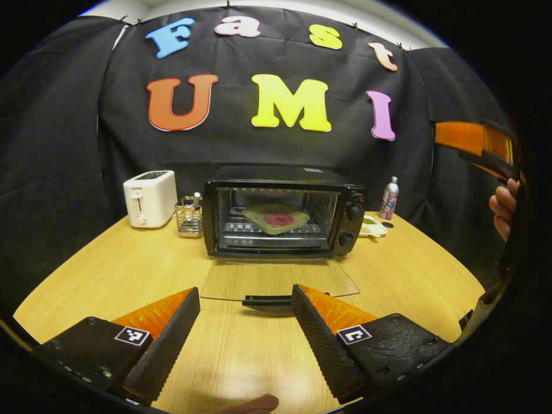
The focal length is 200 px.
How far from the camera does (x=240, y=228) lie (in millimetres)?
446

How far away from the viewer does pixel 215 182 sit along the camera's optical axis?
0.335 meters

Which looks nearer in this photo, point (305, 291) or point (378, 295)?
point (305, 291)

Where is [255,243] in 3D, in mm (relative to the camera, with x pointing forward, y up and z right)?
(408, -91, -44)

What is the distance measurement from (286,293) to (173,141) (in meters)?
0.727

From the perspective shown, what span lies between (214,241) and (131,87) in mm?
860

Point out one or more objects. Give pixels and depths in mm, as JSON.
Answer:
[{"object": "black electric oven", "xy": [279, 217], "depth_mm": 488}, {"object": "spray bottle", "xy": [390, 197], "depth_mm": 643}, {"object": "small white dish", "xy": [373, 228], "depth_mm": 574}, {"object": "small metal rack", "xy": [189, 216], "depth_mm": 460}, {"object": "tabletop", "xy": [116, 271], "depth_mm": 279}, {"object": "white toaster", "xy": [150, 198], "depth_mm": 436}]

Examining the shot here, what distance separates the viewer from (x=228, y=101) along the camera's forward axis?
65.8cm

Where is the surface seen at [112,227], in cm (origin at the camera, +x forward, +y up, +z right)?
(43.3, -7.3, -49.8)

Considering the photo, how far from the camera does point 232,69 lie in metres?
0.608

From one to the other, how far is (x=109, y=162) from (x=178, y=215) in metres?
0.574

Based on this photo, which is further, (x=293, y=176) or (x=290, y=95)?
(x=290, y=95)

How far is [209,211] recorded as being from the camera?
346mm

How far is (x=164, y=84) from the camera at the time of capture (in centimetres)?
55.2

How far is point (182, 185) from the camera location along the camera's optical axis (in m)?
0.723

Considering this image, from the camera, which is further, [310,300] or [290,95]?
[290,95]

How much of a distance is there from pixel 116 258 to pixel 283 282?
0.386m

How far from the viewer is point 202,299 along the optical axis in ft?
0.906
